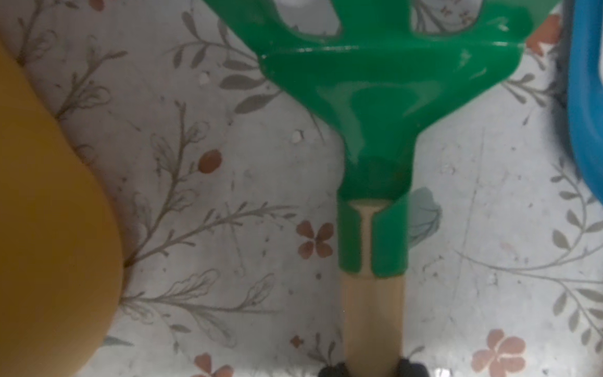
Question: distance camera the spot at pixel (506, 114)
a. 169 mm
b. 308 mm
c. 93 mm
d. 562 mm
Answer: c

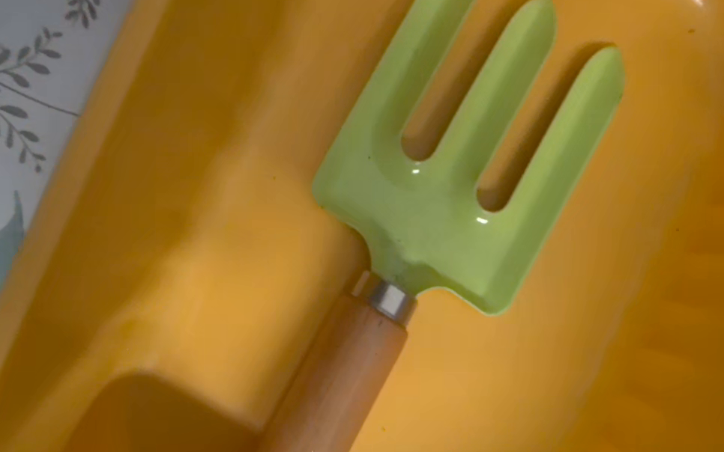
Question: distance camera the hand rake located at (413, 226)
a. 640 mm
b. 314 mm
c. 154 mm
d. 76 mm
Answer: c

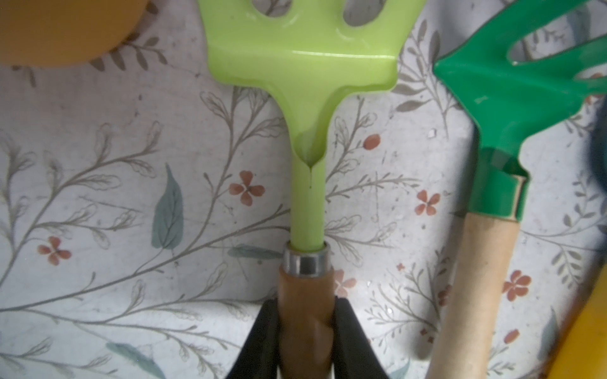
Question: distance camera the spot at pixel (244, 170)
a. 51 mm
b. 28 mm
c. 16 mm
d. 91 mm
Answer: d

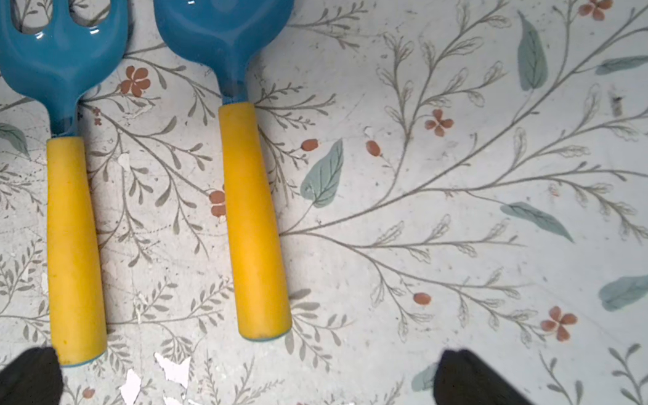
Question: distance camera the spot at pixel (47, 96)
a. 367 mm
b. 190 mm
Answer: b

